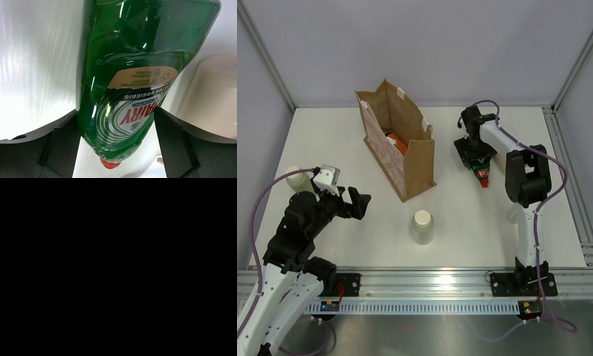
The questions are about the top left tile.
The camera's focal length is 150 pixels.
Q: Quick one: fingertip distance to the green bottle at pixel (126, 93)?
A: 5.4 cm
